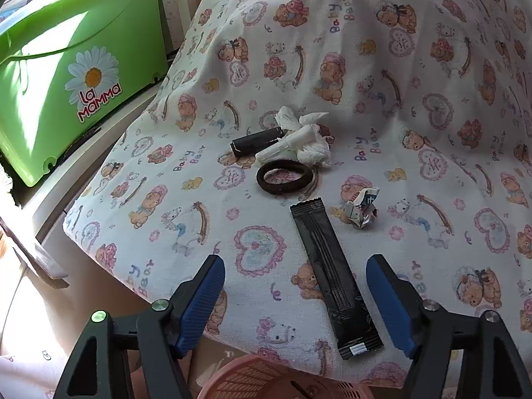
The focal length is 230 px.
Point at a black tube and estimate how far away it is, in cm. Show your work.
Location: (256, 141)
Endpoints: (232, 150), (285, 134)
Size in the image = sqrt((285 - 232)^2 + (150 - 134)^2) = 55 px
Actual size ≈ 5.0 cm
Depth = focal length * actual size / size in the image = 230 * 5.0 / 55 = 20.9 cm
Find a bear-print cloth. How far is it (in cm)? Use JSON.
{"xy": [408, 103], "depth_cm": 19.1}
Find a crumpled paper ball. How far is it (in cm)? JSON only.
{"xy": [362, 207], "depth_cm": 14.3}
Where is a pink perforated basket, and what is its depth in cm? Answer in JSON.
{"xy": [286, 396], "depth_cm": 35.5}
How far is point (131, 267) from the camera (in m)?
0.131
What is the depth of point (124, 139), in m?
0.246
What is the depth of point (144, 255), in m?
0.137
